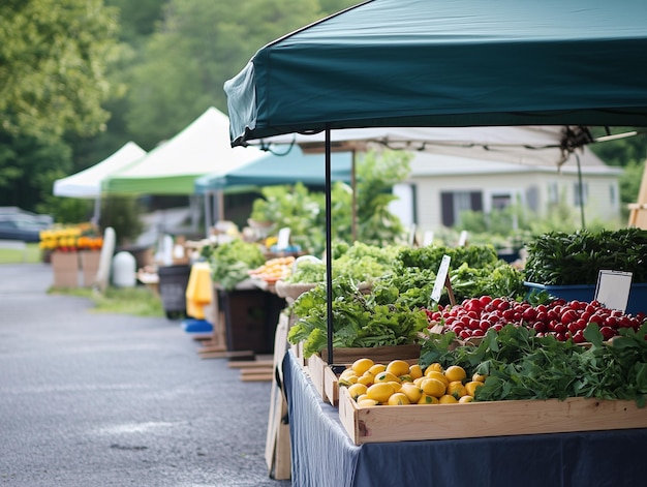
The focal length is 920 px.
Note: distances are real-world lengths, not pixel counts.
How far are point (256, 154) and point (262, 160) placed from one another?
0.89 metres

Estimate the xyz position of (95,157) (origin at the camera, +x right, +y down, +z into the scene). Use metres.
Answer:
(-14.04, -5.28, 56.78)

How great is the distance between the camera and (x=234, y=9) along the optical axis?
2143 inches

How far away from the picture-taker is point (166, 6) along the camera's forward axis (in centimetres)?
5900

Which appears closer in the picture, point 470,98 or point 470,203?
point 470,98

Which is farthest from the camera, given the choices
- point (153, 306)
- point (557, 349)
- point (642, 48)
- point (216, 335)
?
point (153, 306)

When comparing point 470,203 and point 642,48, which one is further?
point 470,203

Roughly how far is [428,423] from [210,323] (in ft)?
31.6

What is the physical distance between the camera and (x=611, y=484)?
11.5 ft

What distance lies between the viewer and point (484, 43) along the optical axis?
329cm

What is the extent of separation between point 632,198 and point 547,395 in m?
25.0

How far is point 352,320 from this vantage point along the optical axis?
4547 mm

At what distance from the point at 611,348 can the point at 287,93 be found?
163 cm

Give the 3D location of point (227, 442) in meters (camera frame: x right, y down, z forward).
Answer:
(-0.71, 1.47, 6.83)

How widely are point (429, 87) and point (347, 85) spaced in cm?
30

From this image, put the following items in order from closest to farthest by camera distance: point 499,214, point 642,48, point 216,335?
point 642,48, point 216,335, point 499,214

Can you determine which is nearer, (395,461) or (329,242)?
(395,461)

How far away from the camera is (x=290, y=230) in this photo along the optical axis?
12609mm

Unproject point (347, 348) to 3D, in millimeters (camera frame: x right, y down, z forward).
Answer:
(118, 511, 4465)

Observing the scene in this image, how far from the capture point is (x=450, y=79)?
3.29 metres

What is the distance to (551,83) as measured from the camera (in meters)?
3.23

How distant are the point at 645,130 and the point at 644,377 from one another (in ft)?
14.2

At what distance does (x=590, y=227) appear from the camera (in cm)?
2120
